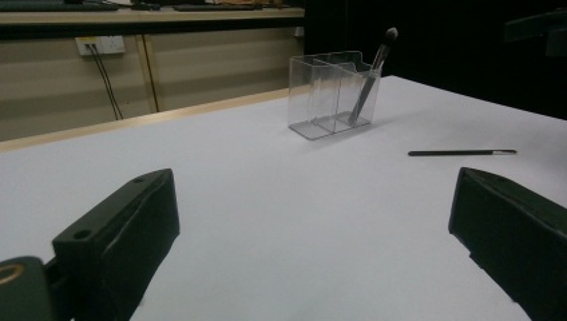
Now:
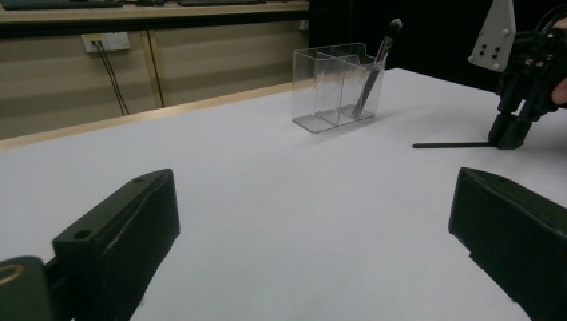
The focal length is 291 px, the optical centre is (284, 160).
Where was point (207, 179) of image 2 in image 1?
[203, 186]
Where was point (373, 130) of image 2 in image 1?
[369, 137]
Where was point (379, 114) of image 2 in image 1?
[374, 121]
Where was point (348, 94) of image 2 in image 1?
[344, 101]
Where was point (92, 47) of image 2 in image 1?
[86, 50]
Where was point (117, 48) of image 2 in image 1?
[111, 52]
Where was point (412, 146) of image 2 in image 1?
[408, 154]
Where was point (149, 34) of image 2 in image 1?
[144, 38]
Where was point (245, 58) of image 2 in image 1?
[240, 63]
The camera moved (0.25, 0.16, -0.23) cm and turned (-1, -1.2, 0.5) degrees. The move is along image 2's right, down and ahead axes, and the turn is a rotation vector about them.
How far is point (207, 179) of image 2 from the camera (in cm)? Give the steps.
Same point in image 1: (203, 186)
Lens distortion: small
Corrected for the turn = (203, 186) rotated by (1, 1.2, -0.5) degrees = (210, 181)
Parallax in x = 210 − 207 = 3 px, too small to triangulate
Estimated depth ≈ 30.5 cm
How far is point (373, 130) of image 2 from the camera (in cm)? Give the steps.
Same point in image 1: (369, 137)
Lens distortion: small
Corrected for the turn = (369, 137) rotated by (1, 1.2, -0.5) degrees = (376, 131)
Parallax in x = 376 − 373 = 3 px, too small to triangulate
Estimated depth ≈ 41.3 cm
